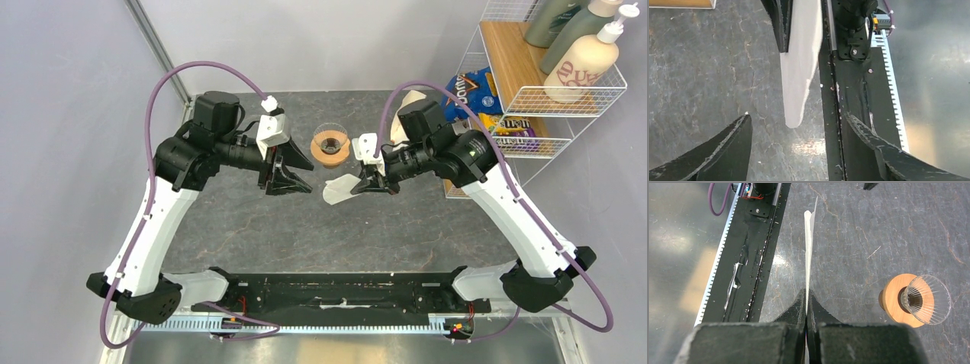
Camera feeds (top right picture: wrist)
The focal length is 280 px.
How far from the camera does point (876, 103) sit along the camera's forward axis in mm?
583

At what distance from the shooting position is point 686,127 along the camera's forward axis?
527mm

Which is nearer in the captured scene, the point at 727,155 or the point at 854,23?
the point at 727,155

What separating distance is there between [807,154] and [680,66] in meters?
0.319

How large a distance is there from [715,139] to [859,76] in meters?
0.519

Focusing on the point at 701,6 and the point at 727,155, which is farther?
the point at 701,6

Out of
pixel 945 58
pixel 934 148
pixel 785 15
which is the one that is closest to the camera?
pixel 785 15

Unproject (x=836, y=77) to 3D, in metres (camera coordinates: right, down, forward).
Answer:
(0.057, -0.027, 0.600)

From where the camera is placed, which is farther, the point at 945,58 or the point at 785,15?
the point at 945,58

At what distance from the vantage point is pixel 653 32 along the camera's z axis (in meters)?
0.604

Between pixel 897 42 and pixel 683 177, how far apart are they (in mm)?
639

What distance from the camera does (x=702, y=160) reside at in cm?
8.7

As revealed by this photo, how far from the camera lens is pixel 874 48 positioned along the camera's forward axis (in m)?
0.638

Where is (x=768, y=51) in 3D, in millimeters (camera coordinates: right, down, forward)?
(-90, -86, 613)

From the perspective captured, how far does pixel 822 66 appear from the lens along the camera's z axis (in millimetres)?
616

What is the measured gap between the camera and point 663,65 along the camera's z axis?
0.574 m

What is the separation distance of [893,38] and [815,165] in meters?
0.343

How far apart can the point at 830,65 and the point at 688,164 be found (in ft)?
1.796

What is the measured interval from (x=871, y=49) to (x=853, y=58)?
0.055 metres

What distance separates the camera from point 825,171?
522 mm

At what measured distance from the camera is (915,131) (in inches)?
22.33

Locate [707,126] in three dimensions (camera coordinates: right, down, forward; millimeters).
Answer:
(-196, 68, 532)

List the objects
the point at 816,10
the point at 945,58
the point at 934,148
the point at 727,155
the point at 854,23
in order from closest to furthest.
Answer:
1. the point at 727,155
2. the point at 816,10
3. the point at 934,148
4. the point at 854,23
5. the point at 945,58
